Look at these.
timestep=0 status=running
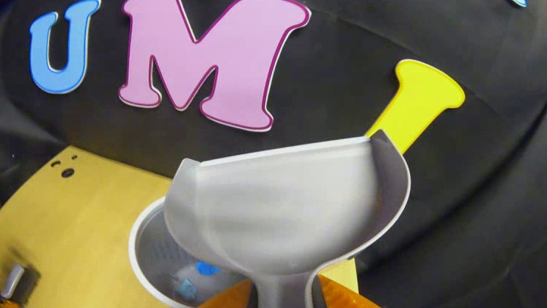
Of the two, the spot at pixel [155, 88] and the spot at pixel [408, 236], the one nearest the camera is the spot at pixel [155, 88].
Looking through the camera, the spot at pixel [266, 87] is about 391 mm away.
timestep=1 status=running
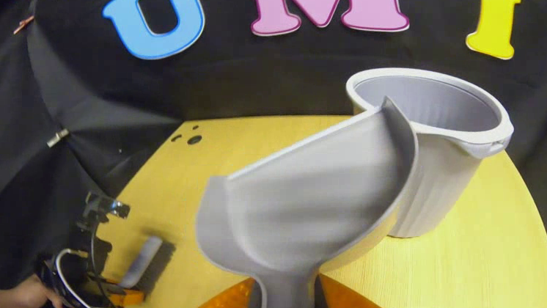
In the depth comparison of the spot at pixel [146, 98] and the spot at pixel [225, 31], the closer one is the spot at pixel [225, 31].
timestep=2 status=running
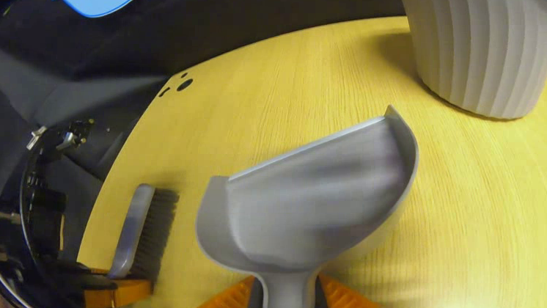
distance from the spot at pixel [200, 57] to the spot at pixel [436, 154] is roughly 588 mm
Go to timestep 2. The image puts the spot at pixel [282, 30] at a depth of 486 mm.
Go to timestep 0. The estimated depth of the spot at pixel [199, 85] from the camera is 402 mm.
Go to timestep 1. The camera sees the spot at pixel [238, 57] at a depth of 530 mm.
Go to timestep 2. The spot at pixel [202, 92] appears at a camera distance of 465 mm.
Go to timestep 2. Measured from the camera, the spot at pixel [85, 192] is 656 mm away.
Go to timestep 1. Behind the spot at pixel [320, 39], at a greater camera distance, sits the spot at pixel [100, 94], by 181 mm.
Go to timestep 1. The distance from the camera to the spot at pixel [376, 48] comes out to 429 mm.
